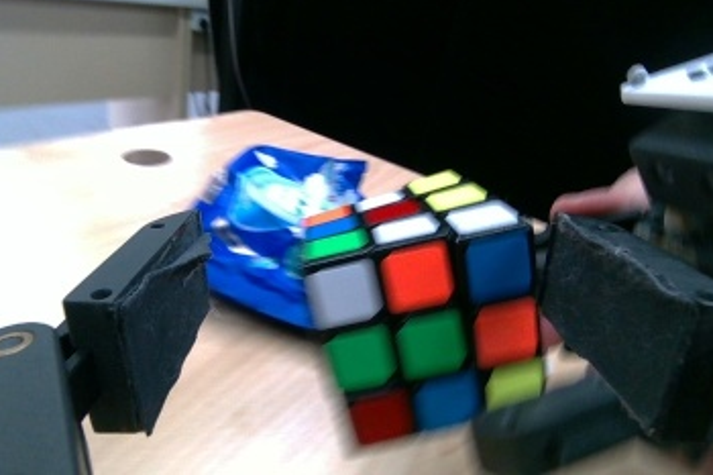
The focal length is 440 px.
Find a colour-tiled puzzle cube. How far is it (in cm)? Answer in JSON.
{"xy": [418, 255], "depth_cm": 11.9}
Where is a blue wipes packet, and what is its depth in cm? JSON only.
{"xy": [280, 184], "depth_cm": 34.9}
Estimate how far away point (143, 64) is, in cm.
168.4
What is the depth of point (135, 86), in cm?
169.3
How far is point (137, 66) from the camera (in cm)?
166.6
